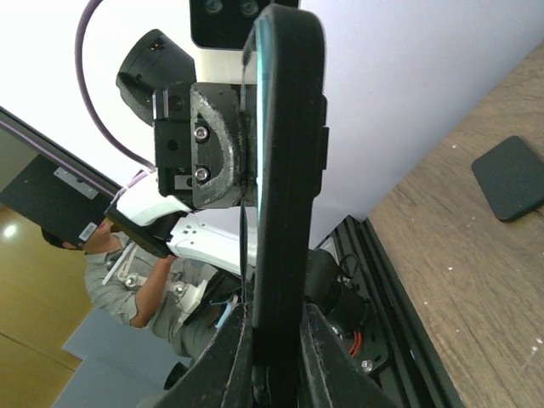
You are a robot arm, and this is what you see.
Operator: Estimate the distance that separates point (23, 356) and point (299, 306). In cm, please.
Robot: 375.5cm
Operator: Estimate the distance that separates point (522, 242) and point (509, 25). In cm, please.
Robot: 47.1cm
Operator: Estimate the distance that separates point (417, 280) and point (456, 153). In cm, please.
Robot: 24.9cm
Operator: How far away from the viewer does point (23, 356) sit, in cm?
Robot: 286.0cm
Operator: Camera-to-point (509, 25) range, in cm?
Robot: 60.6cm
